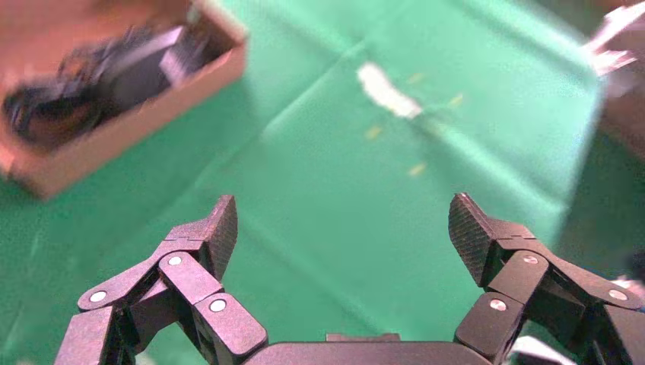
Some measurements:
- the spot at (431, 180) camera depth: 37.7 cm
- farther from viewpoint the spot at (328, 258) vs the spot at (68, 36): the spot at (68, 36)
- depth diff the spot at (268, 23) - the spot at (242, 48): 7.0 cm
